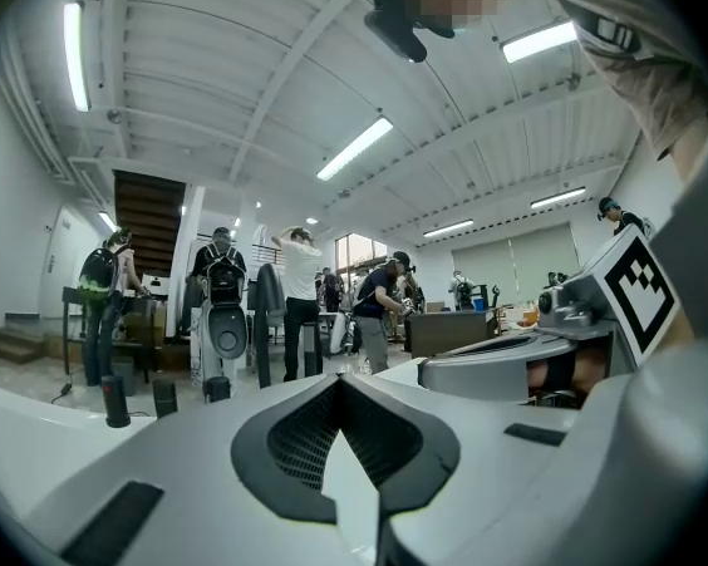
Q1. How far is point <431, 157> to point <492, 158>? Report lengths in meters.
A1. ~1.149 m.

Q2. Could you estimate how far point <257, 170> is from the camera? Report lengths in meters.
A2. ~2.401 m.

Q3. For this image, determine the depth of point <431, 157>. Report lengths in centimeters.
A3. ~209.1 cm.

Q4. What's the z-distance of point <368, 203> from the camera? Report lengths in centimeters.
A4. ~360.9 cm.

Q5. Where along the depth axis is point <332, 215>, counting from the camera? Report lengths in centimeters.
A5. ~365.8 cm.

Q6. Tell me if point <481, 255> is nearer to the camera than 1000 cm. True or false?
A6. True.

